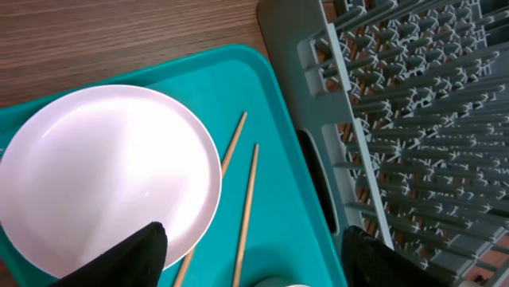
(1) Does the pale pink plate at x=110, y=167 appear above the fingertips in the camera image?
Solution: Yes.
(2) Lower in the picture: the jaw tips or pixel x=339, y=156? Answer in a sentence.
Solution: The jaw tips are lower in the picture.
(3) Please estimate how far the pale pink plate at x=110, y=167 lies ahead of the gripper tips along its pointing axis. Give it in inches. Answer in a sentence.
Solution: Counting only the direction the gripper points, the pale pink plate at x=110, y=167 is ahead of the jaw tips by 5.7 in.
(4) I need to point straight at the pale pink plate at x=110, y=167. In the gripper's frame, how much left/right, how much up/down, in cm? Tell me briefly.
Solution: It's 14.2 cm left and 5.8 cm down.
